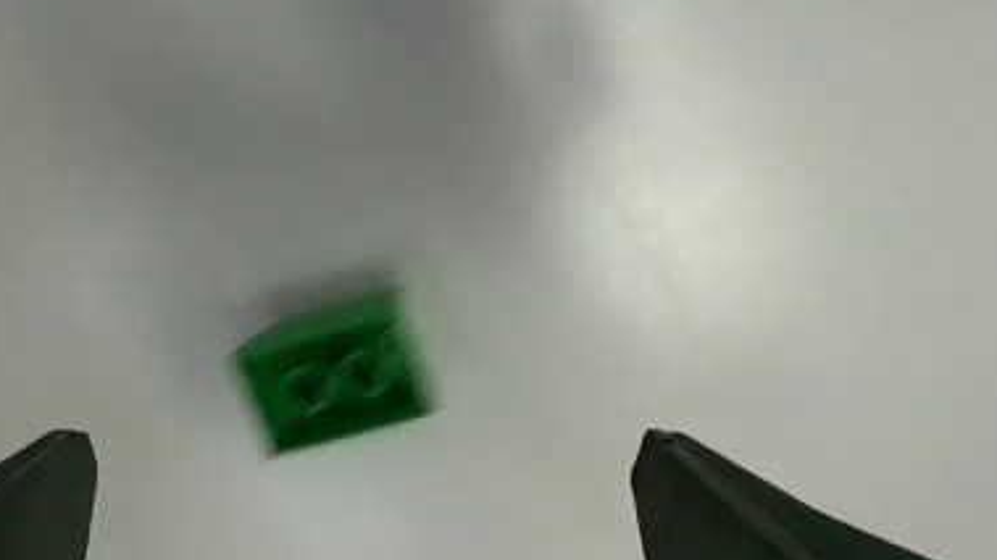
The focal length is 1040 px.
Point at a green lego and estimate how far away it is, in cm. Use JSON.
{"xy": [338, 372], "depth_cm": 27.2}
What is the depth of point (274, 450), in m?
0.278
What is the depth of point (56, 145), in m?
0.278
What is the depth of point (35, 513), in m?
0.123
